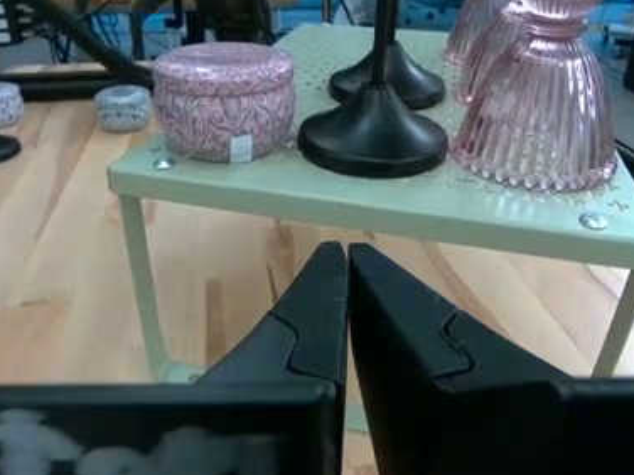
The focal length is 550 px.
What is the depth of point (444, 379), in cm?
6.0
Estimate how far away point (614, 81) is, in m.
3.494
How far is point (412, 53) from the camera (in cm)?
41.5
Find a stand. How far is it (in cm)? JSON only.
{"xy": [368, 138], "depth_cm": 22.9}
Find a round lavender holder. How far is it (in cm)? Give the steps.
Location: (226, 91)
Opposite edges: (154, 102), (294, 102)
Size in pixels = 294 - 154 = 140 px
Physical size ≈ 5.9 cm
Depth = focal length · physical size / size in pixels = 550 · 5.9 / 140 = 23.2 cm
